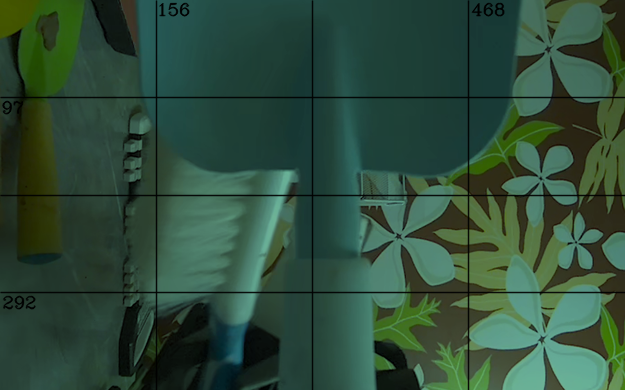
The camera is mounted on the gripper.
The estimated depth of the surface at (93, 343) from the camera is 51 cm.
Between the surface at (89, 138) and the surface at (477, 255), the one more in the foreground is the surface at (89, 138).
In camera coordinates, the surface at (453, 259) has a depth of 83 cm.
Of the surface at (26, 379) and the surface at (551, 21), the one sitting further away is the surface at (551, 21).
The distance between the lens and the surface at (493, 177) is 84 cm.
